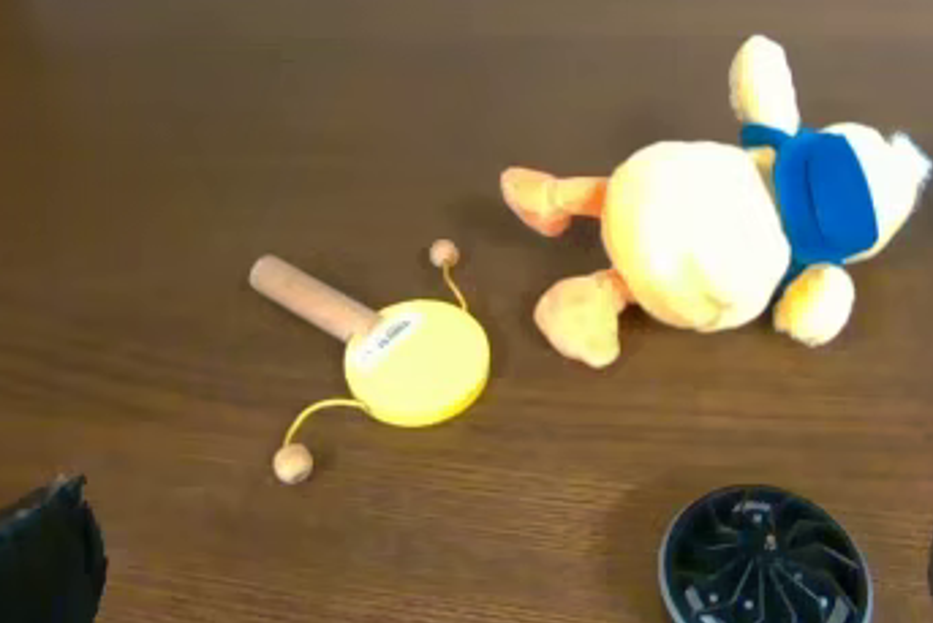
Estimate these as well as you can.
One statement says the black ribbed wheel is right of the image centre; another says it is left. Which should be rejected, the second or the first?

the second

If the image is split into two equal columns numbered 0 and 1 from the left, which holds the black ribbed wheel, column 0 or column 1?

column 1

